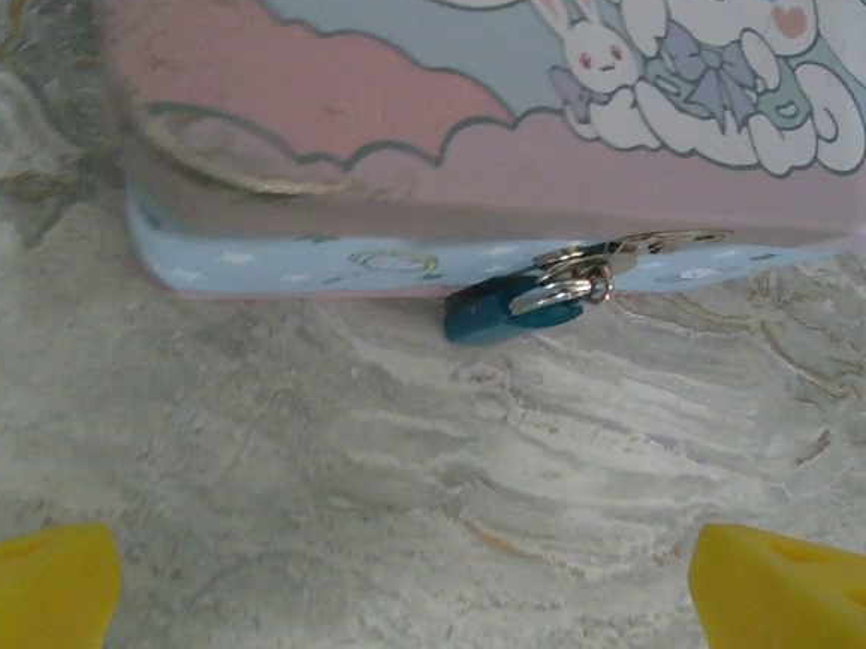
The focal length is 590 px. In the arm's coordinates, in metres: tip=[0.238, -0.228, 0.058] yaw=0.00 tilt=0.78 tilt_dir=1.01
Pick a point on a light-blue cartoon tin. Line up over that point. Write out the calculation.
Light-blue cartoon tin: at (403, 114)
Going straight down, the gripper lands at: (306, 523)
Error right in the picture ≈ -0.015 m (as if seen from straight overhead; perspective puts the point's pixel right of the landing spot)
Error up in the picture ≈ 0.055 m
Picture right, in the arm's axes = (cos(yaw), sin(yaw)) = (cos(0.00), sin(0.00)) = (1.000, 0.000)
Picture up, in the arm's axes = (-sin(yaw), cos(yaw)) = (0.000, 1.000)
Move = error right × picture right + error up × picture up = -0.015 × (1.000, 0.000) + 0.055 × (0.000, 1.000) = (-0.015, 0.055) m
Target = tip + move = (0.238, -0.228) + (-0.015, 0.055) = (0.223, -0.173) m
Length of the move = √((-0.015)² + 0.055²) = 0.057 m
Lined up before the move (within 0.02 m)? 0.057 ≥ 0.02, so no
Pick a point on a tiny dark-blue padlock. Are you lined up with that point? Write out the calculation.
Tiny dark-blue padlock: at (515, 305)
Going straight down, the gripper lands at: (306, 523)
Error right in the picture ≈ 0.035 m
Error up in the picture ≈ 0.047 m
Picture right, in the arm's axes = (cos(yaw), sin(yaw)) = (cos(0.00), sin(0.00)) = (1.000, 0.000)
Picture up, in the arm's axes = (-sin(yaw), cos(yaw)) = (0.000, 1.000)
Move = error right × picture right + error up × picture up = 0.035 × (1.000, 0.000) + 0.047 × (0.000, 1.000) = (0.035, 0.047) m
Target = tip + move = (0.238, -0.228) + (0.035, 0.047) = (0.273, -0.181) m
Length of the move = √(0.035² + 0.047²) = 0.059 m
Lined up (within 0.02 m)? 0.059 ≥ 0.02, so no
